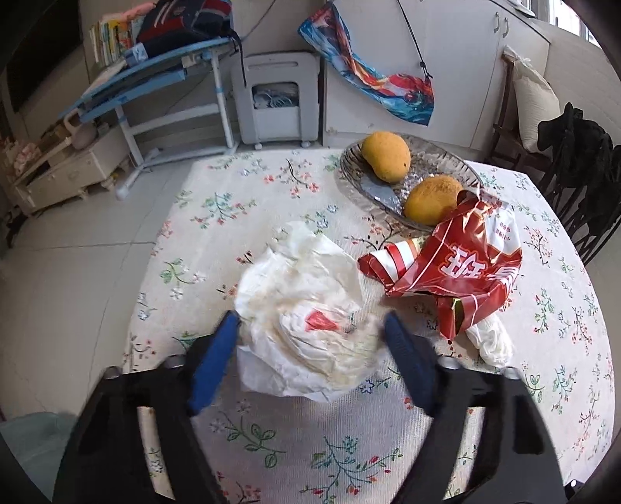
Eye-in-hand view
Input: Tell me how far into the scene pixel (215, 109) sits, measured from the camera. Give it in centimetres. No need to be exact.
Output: 88 centimetres
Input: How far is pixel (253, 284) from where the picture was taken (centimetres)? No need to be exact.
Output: 12 centimetres
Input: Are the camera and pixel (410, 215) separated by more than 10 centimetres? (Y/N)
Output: Y
